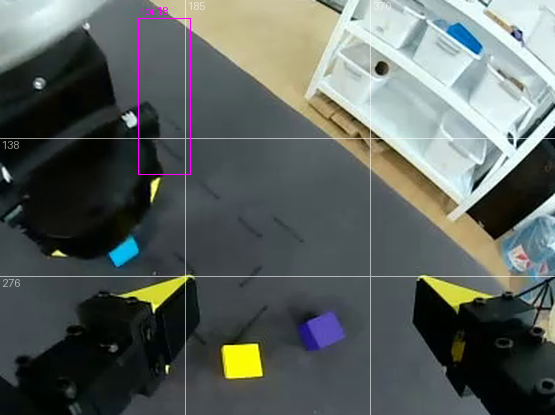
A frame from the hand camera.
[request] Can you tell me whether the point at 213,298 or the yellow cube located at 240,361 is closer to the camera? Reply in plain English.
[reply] The yellow cube located at 240,361, it seems.
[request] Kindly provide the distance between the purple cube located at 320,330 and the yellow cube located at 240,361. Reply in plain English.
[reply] It comes to 8.1 centimeters.
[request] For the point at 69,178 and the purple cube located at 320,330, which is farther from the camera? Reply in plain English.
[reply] The purple cube located at 320,330 is further.
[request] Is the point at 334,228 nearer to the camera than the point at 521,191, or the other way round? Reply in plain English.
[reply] The closer one is the point at 334,228.
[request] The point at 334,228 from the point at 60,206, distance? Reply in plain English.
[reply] That's roughly 31.5 centimeters.
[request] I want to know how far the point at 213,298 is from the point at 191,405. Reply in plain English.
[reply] They're about 11.3 centimeters apart.
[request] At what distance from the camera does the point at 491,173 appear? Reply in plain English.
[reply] I'd estimate 123.2 centimeters.
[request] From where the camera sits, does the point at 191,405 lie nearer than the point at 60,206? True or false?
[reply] False
